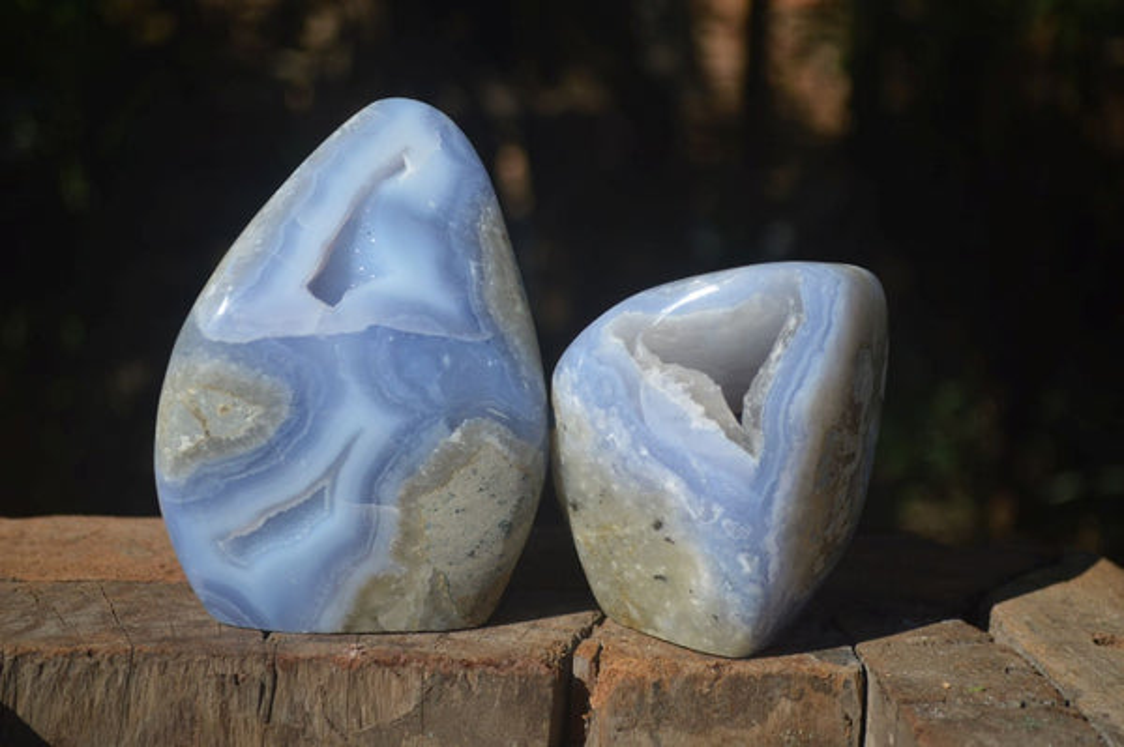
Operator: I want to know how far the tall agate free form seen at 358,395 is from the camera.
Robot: Its depth is about 50.2 centimetres.
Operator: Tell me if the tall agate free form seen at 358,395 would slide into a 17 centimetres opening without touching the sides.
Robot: Yep
